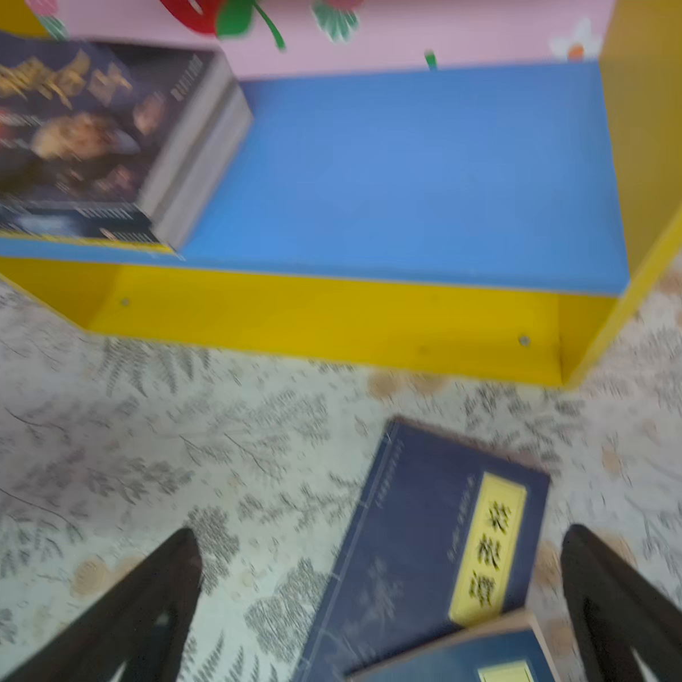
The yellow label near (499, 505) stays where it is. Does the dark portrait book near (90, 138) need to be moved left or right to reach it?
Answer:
right
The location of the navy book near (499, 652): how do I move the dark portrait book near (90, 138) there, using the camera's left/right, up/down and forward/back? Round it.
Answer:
0.27m to the right, 0.30m down and 0.05m back
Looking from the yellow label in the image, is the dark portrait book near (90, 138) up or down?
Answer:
up
